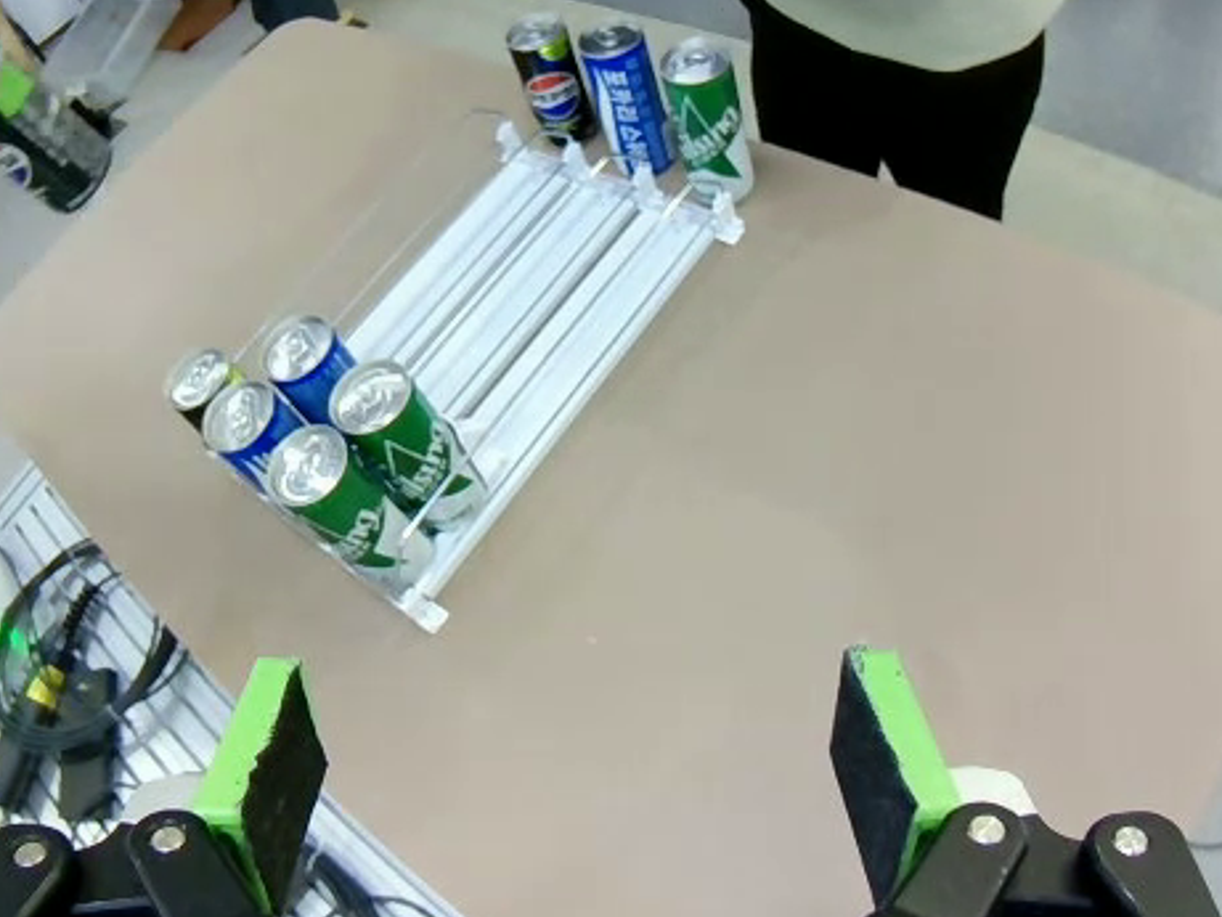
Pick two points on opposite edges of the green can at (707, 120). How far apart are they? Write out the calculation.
True span ≈ 5.1 cm
Edge pixels: (673, 127), (741, 114)
Span in pixels = √((741 − 673)² + (127 − 114)²) = 69 px
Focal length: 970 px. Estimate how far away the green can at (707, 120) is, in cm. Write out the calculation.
Distance = focal length × true span / span in pixels = 970 × 5.1 / 69 = 71.7 cm
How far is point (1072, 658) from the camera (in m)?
0.493
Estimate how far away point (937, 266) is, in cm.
66.7
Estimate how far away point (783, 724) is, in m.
0.520
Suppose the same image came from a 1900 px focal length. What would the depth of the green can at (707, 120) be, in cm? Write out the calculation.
Distance = focal length × true span / span in pixels = 1900 × 5.1 / 69 = 140.4 cm
